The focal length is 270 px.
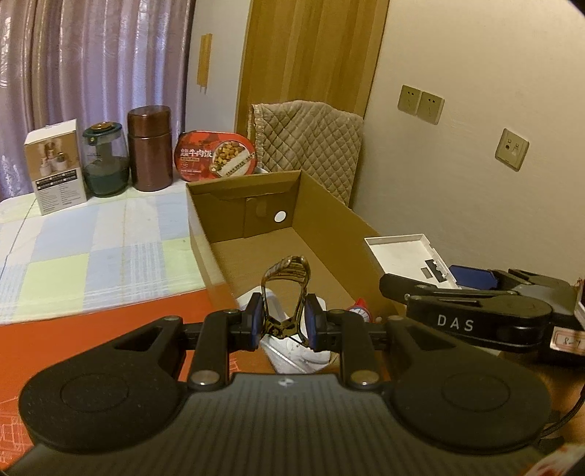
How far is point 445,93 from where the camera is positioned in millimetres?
651

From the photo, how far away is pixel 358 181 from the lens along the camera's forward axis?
1.062 m

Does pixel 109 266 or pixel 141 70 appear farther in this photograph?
pixel 141 70

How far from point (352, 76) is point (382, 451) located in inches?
39.39

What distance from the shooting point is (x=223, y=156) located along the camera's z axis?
2.124 feet

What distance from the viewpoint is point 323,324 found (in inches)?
4.01

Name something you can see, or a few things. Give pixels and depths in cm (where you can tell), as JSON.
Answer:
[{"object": "open cardboard box", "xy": [329, 205], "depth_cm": 44.7}, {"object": "tray", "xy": [406, 253], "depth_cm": 24.7}, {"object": "checked tabletop", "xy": [91, 249], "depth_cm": 42.2}, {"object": "orange mat", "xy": [110, 322], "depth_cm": 32.2}, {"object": "gold-and-black hair clip", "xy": [287, 293]}, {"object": "white carton", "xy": [55, 165], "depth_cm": 42.9}]

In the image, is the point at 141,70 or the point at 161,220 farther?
the point at 141,70

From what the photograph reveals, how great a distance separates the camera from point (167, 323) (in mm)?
89

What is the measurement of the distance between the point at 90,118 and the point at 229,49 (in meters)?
0.959

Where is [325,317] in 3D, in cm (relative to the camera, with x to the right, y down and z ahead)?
(1.6, 3.4, 10.7)

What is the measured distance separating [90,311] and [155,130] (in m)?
0.413

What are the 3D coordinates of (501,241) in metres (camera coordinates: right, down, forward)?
(0.614, 0.023, 0.601)

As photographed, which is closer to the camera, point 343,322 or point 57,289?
point 343,322

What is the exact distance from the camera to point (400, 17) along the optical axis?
2.201 ft

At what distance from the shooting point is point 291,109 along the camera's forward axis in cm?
74.5

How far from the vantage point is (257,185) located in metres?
0.463

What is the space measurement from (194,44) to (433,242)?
4.390 ft
